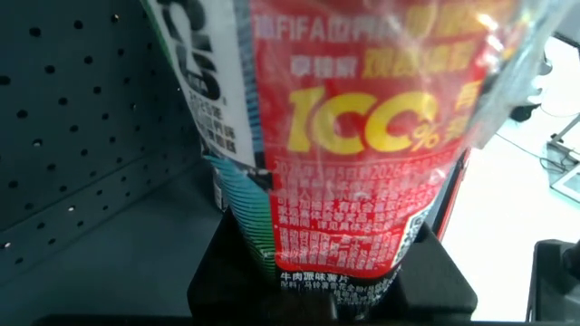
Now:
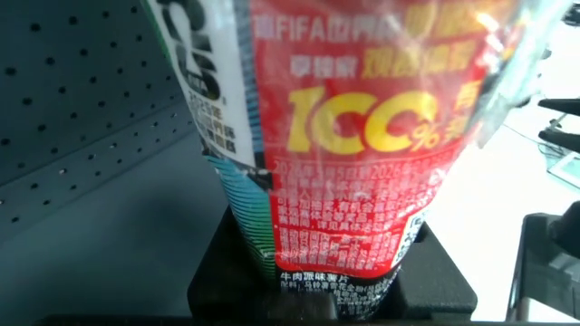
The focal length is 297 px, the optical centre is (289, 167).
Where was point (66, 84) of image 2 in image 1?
[78, 123]
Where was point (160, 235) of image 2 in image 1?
[170, 274]
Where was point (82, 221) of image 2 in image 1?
[89, 259]
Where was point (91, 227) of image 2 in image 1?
[99, 266]
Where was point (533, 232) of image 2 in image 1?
[546, 260]
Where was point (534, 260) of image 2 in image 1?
[548, 290]
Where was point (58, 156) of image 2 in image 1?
[67, 193]
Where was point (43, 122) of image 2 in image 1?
[53, 162]
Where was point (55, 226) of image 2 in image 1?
[61, 266]
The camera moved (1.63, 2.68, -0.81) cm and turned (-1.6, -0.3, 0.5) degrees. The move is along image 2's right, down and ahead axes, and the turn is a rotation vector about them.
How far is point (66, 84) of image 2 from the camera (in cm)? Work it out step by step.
Same point in image 1: (78, 123)
Lens distortion: small
With the camera's turn undone = (78, 123) rotated by (1.6, 0.3, -0.5) degrees = (79, 117)
Parallax in y = 117 − 84 = 33 px
Pixels from centre = 117 − 167 = -50 px
Depth = (focal length × move down − pixels from centre × move ahead) / parallax = (297 × 2.68 − (-50) × (-0.81)) / 33 = (795.96 − 40.5) / 33 = 755.46 / 33 = 22.9 cm
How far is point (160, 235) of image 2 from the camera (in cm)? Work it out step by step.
Same point in image 1: (170, 274)
Lens distortion: small
With the camera's turn undone = (170, 274) rotated by (1.6, 0.3, -0.5) degrees = (174, 266)
Parallax in y = 266 − 235 = 31 px
Pixels from centre = 266 − 167 = 99 px
Depth = (focal length × move down − pixels from centre × move ahead) / parallax = (297 × 2.68 − 99 × (-0.81)) / 31 = (795.96 − (-80.19)) / 31 = 876.15 / 31 = 28.3 cm
